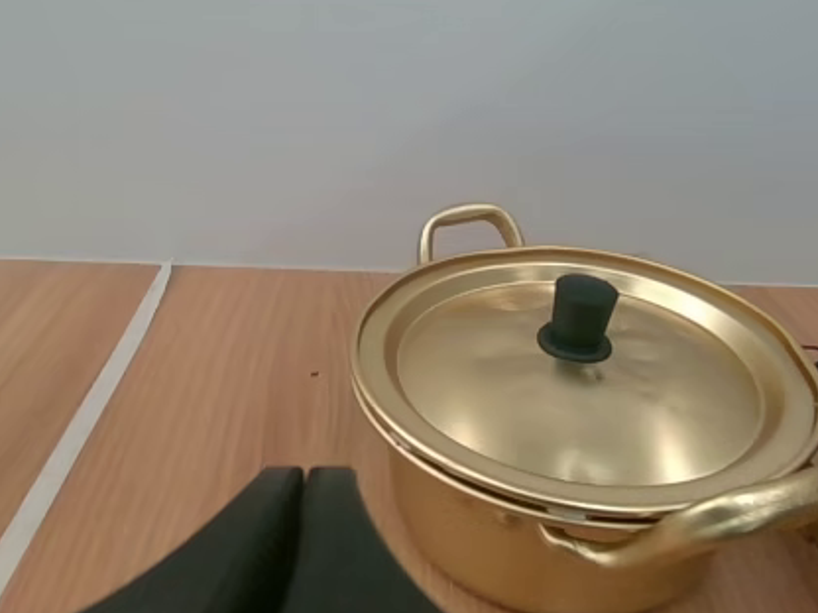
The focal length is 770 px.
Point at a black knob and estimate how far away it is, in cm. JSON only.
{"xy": [575, 336], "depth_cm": 27.4}
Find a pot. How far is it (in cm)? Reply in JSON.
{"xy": [596, 419], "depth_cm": 25.2}
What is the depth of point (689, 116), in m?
0.442
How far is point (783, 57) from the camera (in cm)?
42.3
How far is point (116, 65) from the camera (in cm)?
43.5
